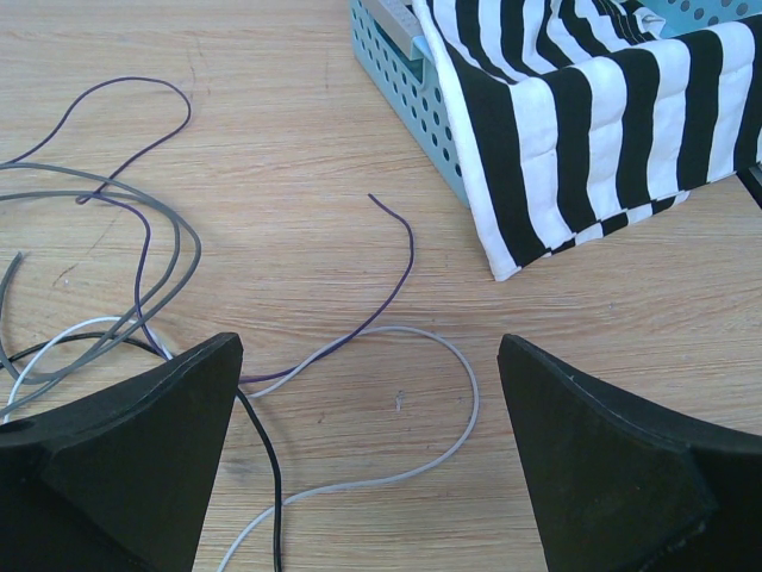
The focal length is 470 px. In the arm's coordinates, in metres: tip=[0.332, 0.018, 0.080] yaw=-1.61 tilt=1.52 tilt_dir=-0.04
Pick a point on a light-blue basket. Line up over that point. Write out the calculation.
Light-blue basket: at (411, 74)
Spot straight below the gripper: (377, 428)
Offset right in the picture ≈ 0.021 m
Offset up in the picture ≈ 0.196 m
Picture right, in the arm's axes = (cos(yaw), sin(yaw)) = (cos(-1.61), sin(-1.61)) = (-0.039, -0.999)
Picture up, in the arm's axes = (-sin(yaw), cos(yaw)) = (0.999, -0.039)
Move = offset right * picture right + offset up * picture up = 0.021 * (-0.039, -0.999) + 0.196 * (0.999, -0.039) = (0.195, -0.029) m
Goal = tip + move = (0.332, 0.018) + (0.195, -0.029) = (0.527, -0.011) m
Distance to move = sqrt(0.195^2 + (-0.029)^2) = 0.197 m
Lined up before the move (within 0.02 m)? 0.197 >= 0.02, so no
